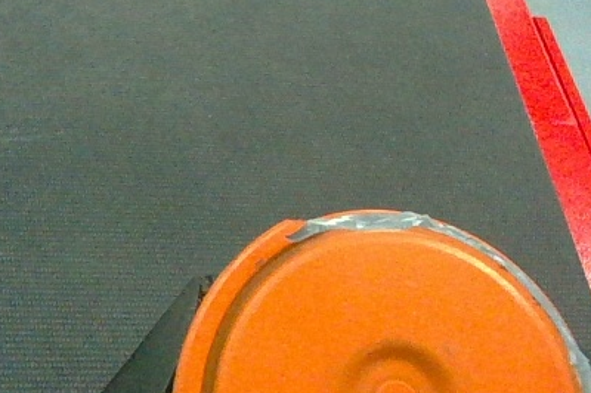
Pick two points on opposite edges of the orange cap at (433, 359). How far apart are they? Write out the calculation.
Real size ≈ 4.6 cm
Opposite edges: (180, 359), (584, 359)
Size in the image = 584 - 180 = 404 px
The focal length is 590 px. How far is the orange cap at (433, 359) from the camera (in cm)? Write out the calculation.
Depth = focal length × real size / size in the image = 590 × 4.6 / 404 = 6.7 cm
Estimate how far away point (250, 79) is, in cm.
32.5
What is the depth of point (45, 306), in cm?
23.6
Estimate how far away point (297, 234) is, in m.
0.070
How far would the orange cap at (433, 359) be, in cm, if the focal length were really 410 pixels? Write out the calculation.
Depth = focal length × real size / size in the image = 410 × 4.6 / 404 = 4.7 cm
